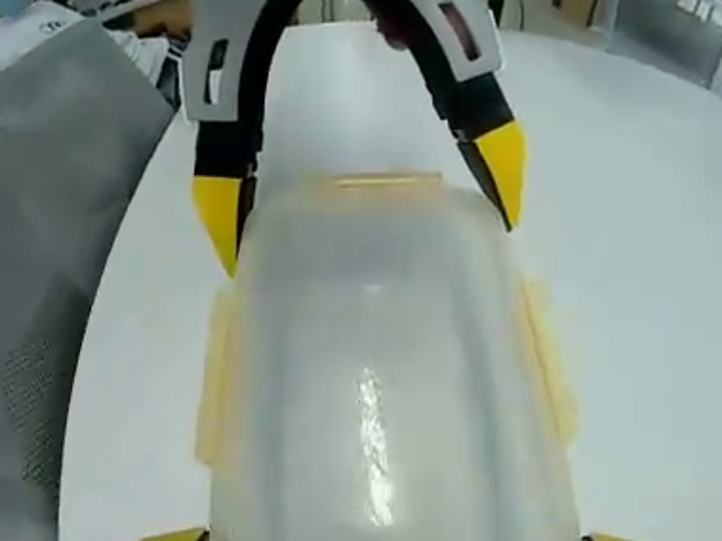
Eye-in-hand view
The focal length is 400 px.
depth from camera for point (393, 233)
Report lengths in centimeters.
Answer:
19.9 cm
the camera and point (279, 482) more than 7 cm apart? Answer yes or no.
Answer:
yes
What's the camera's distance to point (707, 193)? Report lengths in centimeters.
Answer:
30.3 cm
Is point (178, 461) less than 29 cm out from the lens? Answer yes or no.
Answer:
yes
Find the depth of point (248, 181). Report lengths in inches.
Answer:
6.2 in
